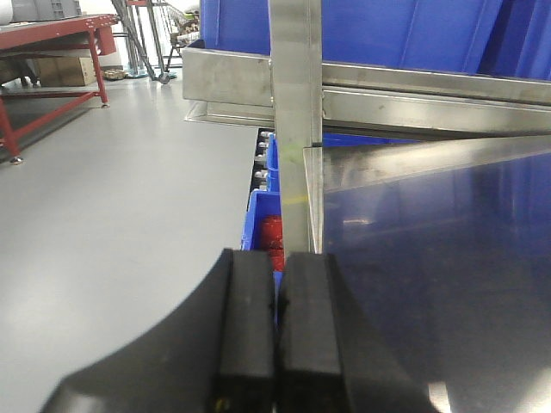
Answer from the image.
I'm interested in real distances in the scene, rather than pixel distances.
What's the spatial distance between the point at <365, 120> and the point at <15, 256>?
167.8 cm.
In this picture, how far from the camera is the point at <440, 242>?
33.6 cm.
Give the 3D distance separating the point at <298, 312> and the point at <101, 377>.
4.0 cm.
What's the camera's distance to the point at <298, 312>?
9.0 cm.
The point at <15, 175> to the point at <155, 239>, how far?
127.3 cm.
Is the point at <365, 120> farther from the camera than the point at <101, 377>, or is it the other way around?
The point at <365, 120>.
quick q: the point at <155, 239> farther from cam than the point at <15, 175>? True or false?
False.
